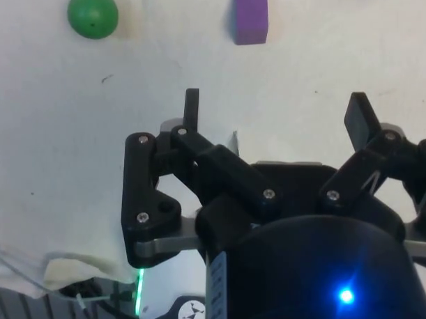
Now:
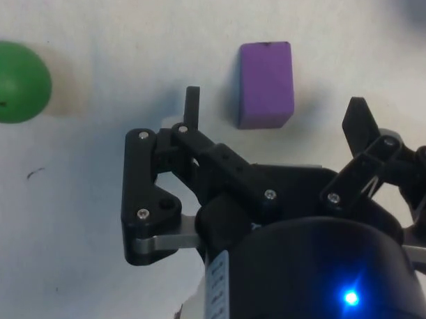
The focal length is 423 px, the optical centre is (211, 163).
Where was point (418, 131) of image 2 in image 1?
[362, 45]
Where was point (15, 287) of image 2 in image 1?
[93, 164]
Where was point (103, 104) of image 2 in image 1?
[149, 29]
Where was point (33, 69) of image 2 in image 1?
[108, 4]
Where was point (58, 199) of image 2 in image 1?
[121, 98]
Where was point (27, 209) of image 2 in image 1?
[102, 105]
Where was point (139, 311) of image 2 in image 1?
[176, 186]
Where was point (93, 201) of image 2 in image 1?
[143, 99]
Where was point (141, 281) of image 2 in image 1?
hidden
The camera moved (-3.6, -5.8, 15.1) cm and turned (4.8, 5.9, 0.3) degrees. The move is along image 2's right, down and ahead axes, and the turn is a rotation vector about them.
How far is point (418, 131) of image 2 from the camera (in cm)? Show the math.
Match in image 1: (362, 45)
Lens distortion: small
Corrected for the turn = (362, 45) rotated by (-4.8, -5.9, -0.3) degrees = (312, 85)
Parallax in x = 312 - 418 = -106 px
Pixels from centre = 312 - 211 = 101 px
Depth = (focal length · move right - pixels from centre · move ahead) / parallax = (423 · (-3.6) - 101 · 15.1) / (-106) = (-1522.8 - 1525.1) / (-106) = -3047.9 / (-106) = 28.8 cm
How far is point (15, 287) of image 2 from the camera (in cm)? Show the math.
Match in image 1: (93, 164)
Lens distortion: small
Corrected for the turn = (93, 164) rotated by (-4.8, -5.9, -0.3) degrees = (44, 201)
Parallax in y = 201 - 287 = -86 px
Pixels from centre = 201 - 163 = 38 px
Depth = (focal length · move down - pixels from centre · move ahead) / parallax = (423 · (-5.8) - 38 · 15.1) / (-86) = (-2453.4 - 573.8) / (-86) = -3027.2 / (-86) = 35.2 cm
